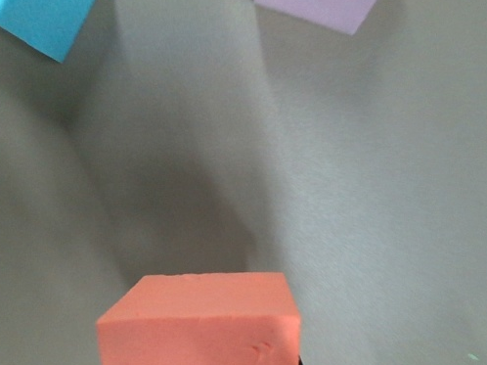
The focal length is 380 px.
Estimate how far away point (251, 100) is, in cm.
21.6
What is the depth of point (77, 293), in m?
0.232
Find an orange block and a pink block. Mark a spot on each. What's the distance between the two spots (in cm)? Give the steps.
Orange block: pixel (199, 348), depth ~ 11.0 cm
Pink block: pixel (338, 8), depth ~ 18.6 cm
Gap across the image ~ 15.5 cm
Depth gap = 18.6 - 11.0 = 7.6 cm
Total distance = sqrt(gap across the image**2 + depth gap**2) = sqrt(15.5**2 + 7.6**2) = 17.3 cm
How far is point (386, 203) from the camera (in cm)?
22.0
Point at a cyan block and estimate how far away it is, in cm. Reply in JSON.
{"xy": [45, 16], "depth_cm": 18.3}
